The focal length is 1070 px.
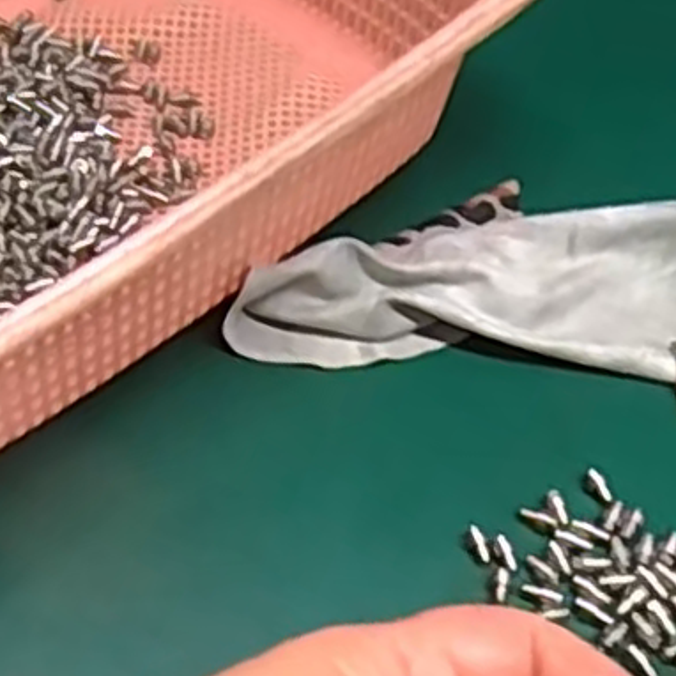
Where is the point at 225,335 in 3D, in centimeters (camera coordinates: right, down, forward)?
(-3.5, -0.1, 32.8)

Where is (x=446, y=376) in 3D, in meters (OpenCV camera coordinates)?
(0.032, 0.012, 0.335)

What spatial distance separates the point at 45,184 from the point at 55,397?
96 millimetres

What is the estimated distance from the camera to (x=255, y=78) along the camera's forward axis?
1.341 feet

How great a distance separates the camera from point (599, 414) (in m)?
0.33

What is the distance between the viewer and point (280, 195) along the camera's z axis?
12.03 inches

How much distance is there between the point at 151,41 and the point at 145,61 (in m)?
0.01

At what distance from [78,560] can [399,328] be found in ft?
0.39

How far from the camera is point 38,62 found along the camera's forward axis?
39.4 cm

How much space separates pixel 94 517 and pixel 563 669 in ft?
0.42

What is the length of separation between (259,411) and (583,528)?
9.5 cm

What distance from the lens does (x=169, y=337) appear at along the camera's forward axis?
31.4 cm

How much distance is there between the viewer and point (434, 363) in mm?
338

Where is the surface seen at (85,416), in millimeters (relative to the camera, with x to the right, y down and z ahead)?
(-73, 23, 305)

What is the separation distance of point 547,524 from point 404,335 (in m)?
0.07

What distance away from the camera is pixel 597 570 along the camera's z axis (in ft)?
0.96

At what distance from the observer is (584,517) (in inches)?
11.98

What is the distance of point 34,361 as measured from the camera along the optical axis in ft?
0.88
